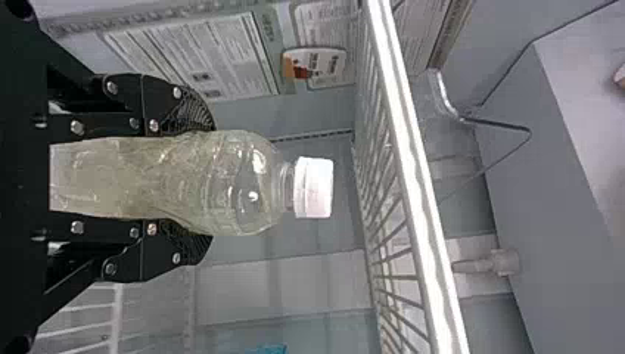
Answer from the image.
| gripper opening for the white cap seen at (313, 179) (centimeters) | 1.9 |
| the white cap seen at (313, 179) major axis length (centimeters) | 2.9 |
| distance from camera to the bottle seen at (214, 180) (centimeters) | 14.3 |
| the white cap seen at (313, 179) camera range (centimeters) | 15.5 |
